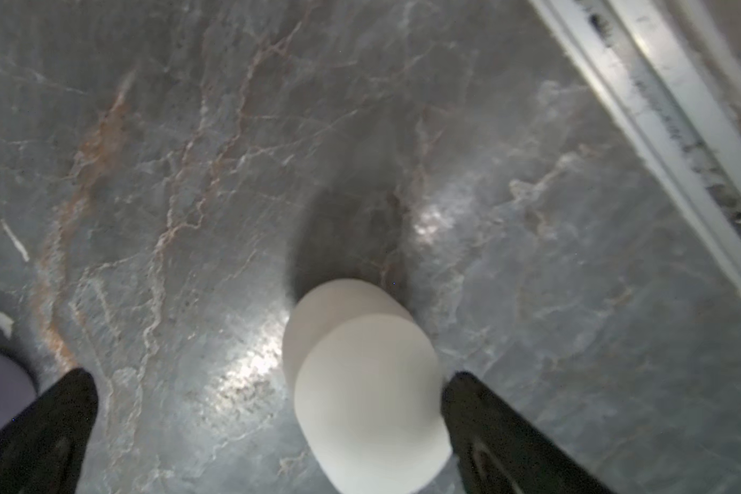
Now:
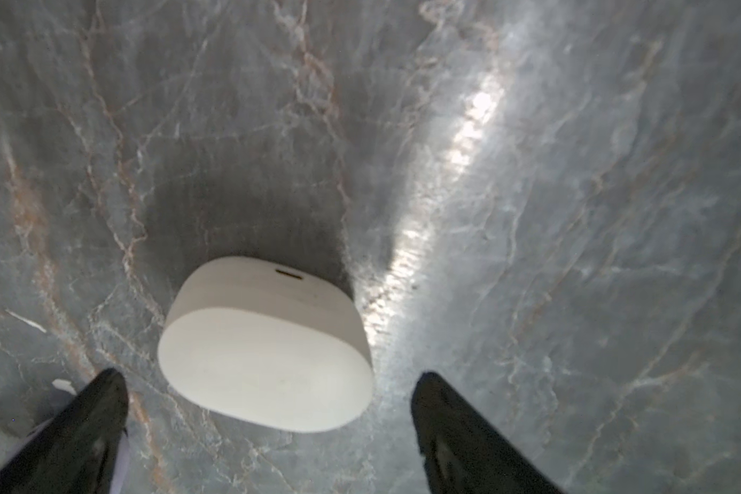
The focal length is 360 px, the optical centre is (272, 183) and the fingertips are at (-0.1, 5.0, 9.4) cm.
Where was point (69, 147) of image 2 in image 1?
[185, 117]
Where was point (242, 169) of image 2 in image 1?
[318, 218]
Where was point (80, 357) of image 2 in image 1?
[45, 302]
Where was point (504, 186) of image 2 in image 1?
[495, 334]
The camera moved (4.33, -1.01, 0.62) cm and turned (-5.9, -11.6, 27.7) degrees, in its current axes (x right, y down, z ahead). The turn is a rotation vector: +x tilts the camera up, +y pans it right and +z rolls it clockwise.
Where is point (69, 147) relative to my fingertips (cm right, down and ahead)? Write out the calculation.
In image 1: (185, 117)
Lens distortion: small
Corrected for the turn = (185, 117) rotated by (5.9, 11.6, -27.7) degrees = (227, 113)
Disparity in x = 227 - 69 = 158 px
Pixels from centre = 227 - 272 = -45 px
Depth = (focal length * move right - pixels from centre * move ahead) / disparity = (360 * 4.33 - (-45) * 0.62) / 158 = (1558.8 - (-27.9)) / 158 = 1586.7 / 158 = 10.0 cm
Right of the camera = (x - centre x) * depth / focal length = (69 - 272) * 10.0 / 360 = -5.6 cm
Down from the camera = (y - centre y) * depth / focal length = (147 - 183) * 10.0 / 360 = -1.0 cm
From the fingertips = (right, down, depth) - fingertips = (-5.6, -1.0, 10.0) - (-0.1, 5.0, 9.4) = (-5.5, -6.0, 0.6) cm
Between the fingers? no
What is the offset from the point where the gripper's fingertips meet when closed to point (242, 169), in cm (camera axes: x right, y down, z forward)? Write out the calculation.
In image 1: (318, 218)
Lens distortion: small
Corrected for the turn = (318, 218) rotated by (5.9, 11.6, -27.7) degrees = (395, 138)
Disparity in x = 395 - 242 = 153 px
Pixels from centre = 395 - 272 = 123 px
Depth = (focal length * move right - pixels from centre * move ahead) / disparity = (360 * 4.33 - 123 * 0.62) / 153 = (1558.8 - 76.26) / 153 = 1482.54 / 153 = 9.7 cm
Right of the camera = (x - centre x) * depth / focal length = (242 - 272) * 9.7 / 360 = -0.8 cm
Down from the camera = (y - centre y) * depth / focal length = (169 - 183) * 9.7 / 360 = -0.4 cm
From the fingertips = (right, down, depth) - fingertips = (-0.8, -0.4, 9.7) - (-0.1, 5.0, 9.4) = (-0.7, -5.4, 0.3) cm
Between the fingers? no
